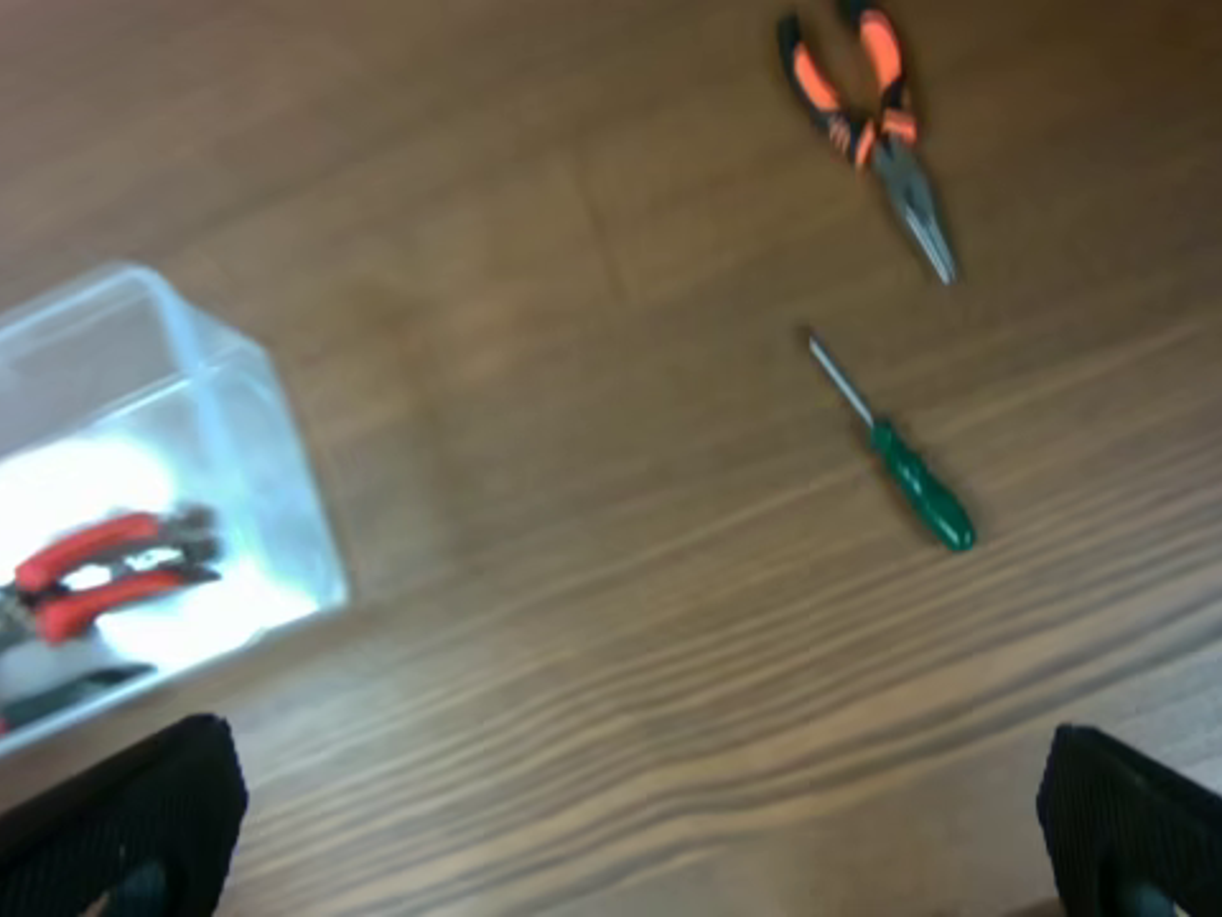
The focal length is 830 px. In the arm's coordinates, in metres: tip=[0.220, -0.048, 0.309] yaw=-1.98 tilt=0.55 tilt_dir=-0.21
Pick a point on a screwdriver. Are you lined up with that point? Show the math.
Screwdriver: pixel (938, 508)
Where the gripper would land: (717, 599)
Gap right in the image ~ 0.104 m
Gap up in the image ~ 0.044 m
Image right, in the arm's axes = (cos(yaw), sin(yaw)) = (cos(-1.98), sin(-1.98)) = (-0.398, -0.917)
Image up, in the arm's axes = (-sin(yaw), cos(yaw)) = (0.917, -0.398)
Move = gap right * image right + gap up * image up = 0.104 * (-0.398, -0.917) + 0.044 * (0.917, -0.398) = (-0.001, -0.113) m
Target = tip + move = (0.220, -0.048) + (-0.001, -0.113) = (0.219, -0.161) m
Length of the move = sqrt((-0.001)**2 + (-0.113)**2) = 0.113 m
Lined up (within 0.02 m)? 0.113 >= 0.02, so no
